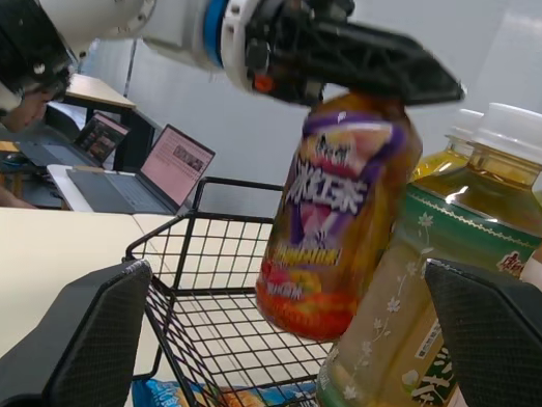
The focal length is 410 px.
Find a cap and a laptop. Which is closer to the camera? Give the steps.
Cap: pixel (537, 138), depth ~ 13.7 cm
Laptop: pixel (177, 162), depth ~ 120.1 cm
Comparison: 13.7 < 120.1
Closer to the camera: cap
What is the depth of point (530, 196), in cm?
14.9
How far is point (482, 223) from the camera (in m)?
0.14
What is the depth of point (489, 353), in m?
0.08
